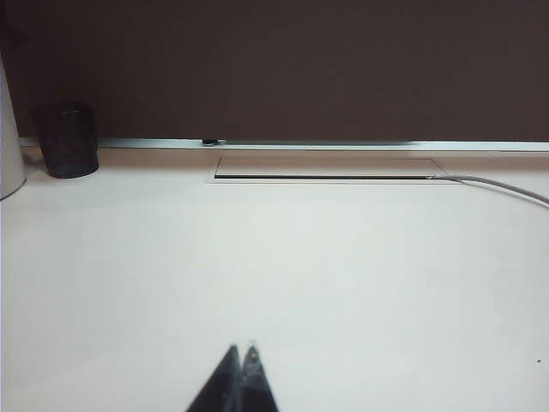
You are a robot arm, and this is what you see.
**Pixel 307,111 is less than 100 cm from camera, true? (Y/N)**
Y.

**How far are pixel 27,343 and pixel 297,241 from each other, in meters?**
About 0.270 m.

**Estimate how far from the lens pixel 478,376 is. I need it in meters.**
About 0.290 m.

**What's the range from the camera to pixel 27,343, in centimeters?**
About 31.0 cm.

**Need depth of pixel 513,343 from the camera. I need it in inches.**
About 12.5 in.

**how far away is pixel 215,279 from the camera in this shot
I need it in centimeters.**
About 38.6 cm.

